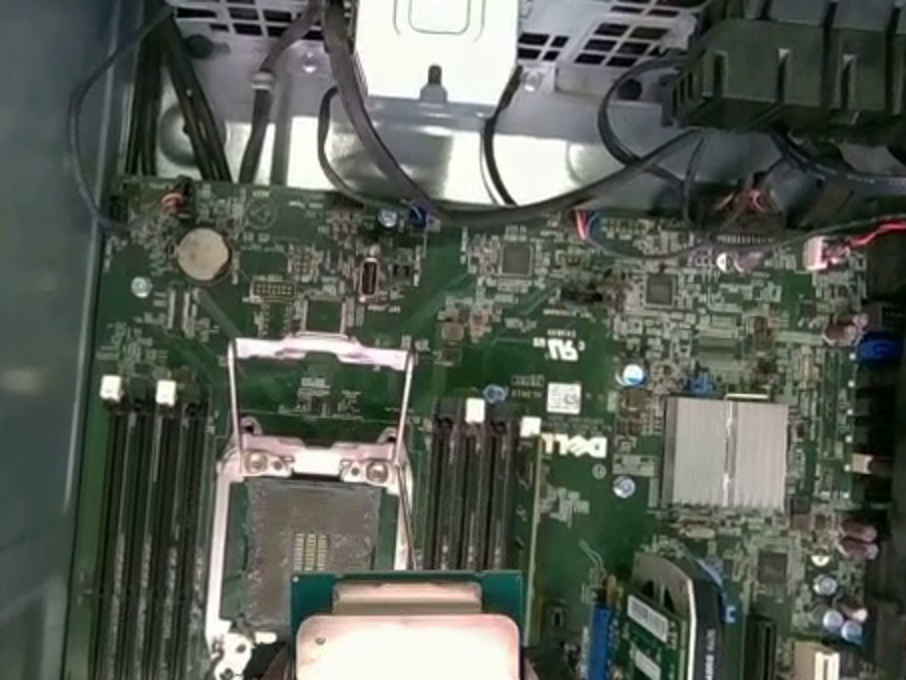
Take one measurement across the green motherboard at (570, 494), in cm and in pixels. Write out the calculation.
True size ≈ 30.1 cm
Endpoints: (82, 464), (845, 511)
Size in the image = √((845 - 82)² + (511 - 464)²) = 764 px
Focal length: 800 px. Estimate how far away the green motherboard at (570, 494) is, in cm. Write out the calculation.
Depth = focal length · true size / size in the image = 800 · 30.1 / 764 = 31.5 cm
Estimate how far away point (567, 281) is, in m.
0.316
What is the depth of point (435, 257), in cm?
31.5
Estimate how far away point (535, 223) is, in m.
0.317
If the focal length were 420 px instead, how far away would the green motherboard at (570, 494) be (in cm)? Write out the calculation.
Depth = focal length · true size / size in the image = 420 · 30.1 / 764 = 16.5 cm
